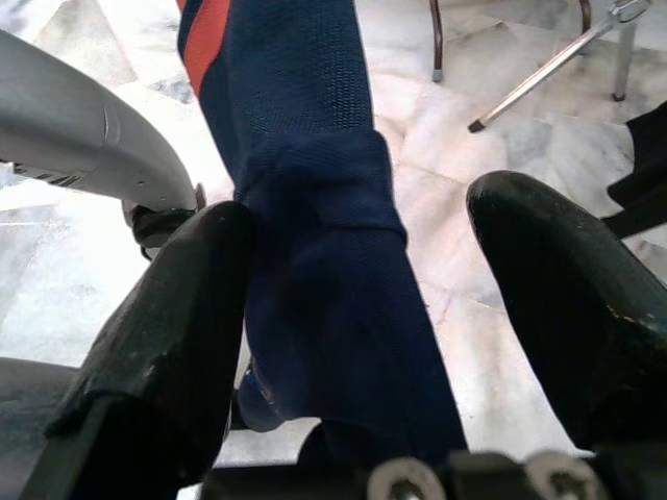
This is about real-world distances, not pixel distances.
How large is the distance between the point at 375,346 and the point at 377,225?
0.024 meters

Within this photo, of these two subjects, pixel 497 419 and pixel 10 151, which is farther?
pixel 497 419

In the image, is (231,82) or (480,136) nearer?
(231,82)

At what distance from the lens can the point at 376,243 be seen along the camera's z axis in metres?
0.082

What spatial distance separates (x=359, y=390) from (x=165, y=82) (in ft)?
3.816

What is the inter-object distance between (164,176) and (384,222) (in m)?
0.374

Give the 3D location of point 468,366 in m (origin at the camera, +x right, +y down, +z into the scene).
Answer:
(0.263, 0.243, 0.836)

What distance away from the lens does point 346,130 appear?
0.088 metres

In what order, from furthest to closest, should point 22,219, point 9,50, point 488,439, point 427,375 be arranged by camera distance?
point 22,219 > point 488,439 > point 9,50 > point 427,375

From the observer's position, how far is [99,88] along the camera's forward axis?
0.336 meters

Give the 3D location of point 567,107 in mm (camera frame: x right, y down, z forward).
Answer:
(598, -352, 1085)

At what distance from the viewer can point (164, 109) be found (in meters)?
1.034

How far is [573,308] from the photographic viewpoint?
0.066 m

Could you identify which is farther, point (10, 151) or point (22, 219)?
point (22, 219)

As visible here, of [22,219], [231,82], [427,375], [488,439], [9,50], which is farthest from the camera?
[22,219]

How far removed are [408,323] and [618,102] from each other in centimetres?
131.3

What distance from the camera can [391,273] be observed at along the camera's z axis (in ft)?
0.267

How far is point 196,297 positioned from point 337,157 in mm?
40

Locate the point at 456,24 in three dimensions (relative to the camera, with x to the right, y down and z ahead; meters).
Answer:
(0.340, -0.619, 1.183)

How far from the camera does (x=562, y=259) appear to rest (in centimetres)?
6.8

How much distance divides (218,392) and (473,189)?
0.069 meters

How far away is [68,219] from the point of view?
36.53 inches

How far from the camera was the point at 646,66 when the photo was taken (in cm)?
116.0
